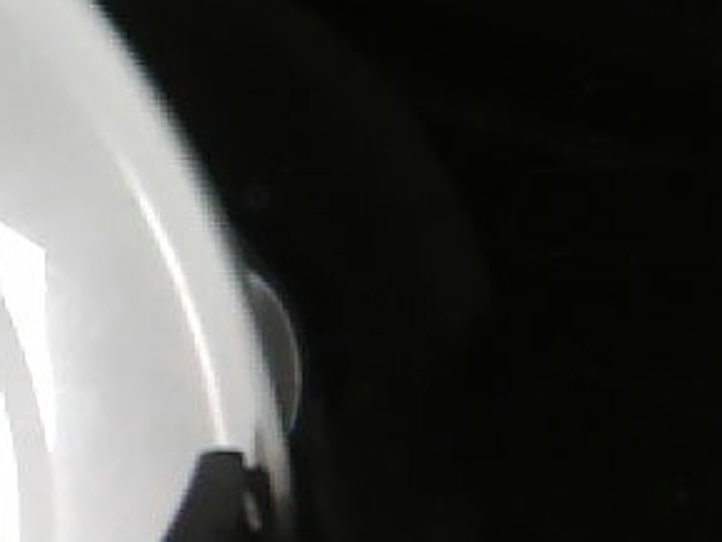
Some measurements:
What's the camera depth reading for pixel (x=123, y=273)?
about 125 mm
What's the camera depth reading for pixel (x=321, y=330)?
about 166 mm
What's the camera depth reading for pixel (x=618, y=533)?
about 167 mm
